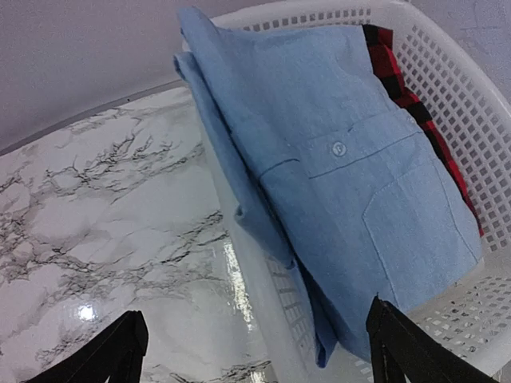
Of the red-and-black plaid garment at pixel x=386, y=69 and the white basket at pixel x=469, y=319, the manipulator's fingertips sit nearer to the white basket.
